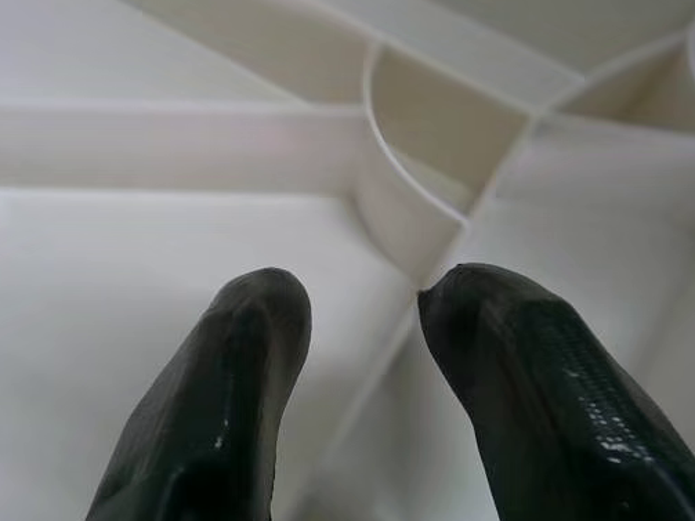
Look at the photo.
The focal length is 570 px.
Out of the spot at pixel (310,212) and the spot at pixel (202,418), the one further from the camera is the spot at pixel (310,212).
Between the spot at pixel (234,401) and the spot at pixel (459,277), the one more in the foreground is the spot at pixel (234,401).
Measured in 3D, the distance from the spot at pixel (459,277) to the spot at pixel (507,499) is 1.3 inches.
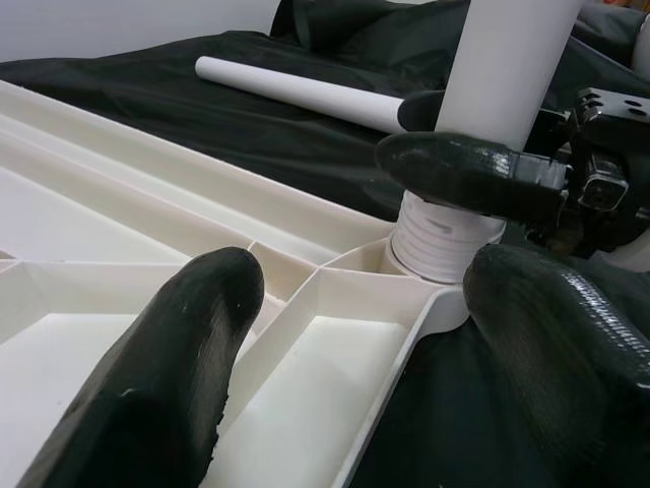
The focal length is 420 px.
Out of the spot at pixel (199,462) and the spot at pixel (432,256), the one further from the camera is the spot at pixel (432,256).
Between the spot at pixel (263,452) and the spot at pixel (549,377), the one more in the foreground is the spot at pixel (549,377).
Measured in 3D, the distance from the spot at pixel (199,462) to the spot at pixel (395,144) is 6.0 inches.
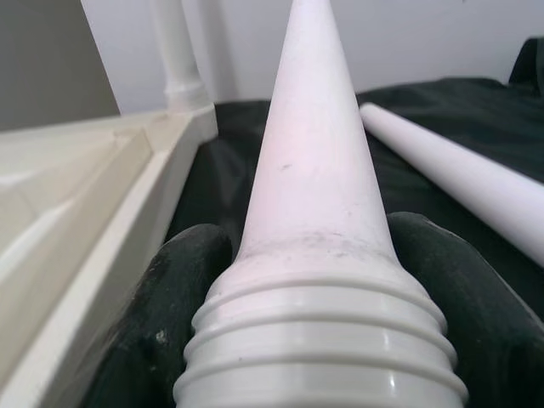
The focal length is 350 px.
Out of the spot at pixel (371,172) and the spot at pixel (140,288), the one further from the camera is the spot at pixel (371,172).
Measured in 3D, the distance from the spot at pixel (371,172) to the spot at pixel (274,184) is 1.0 inches.
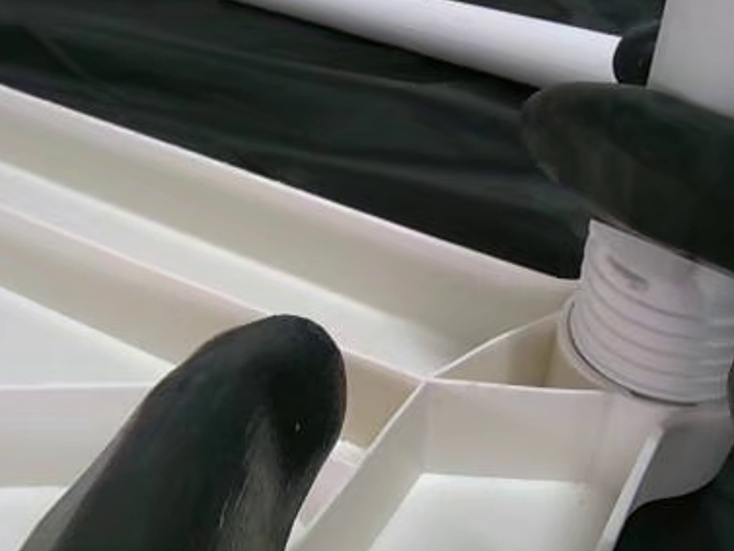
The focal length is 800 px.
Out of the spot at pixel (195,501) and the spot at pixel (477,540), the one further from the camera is the spot at pixel (477,540).
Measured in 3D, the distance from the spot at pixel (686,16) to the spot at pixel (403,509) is 5.4 inches.
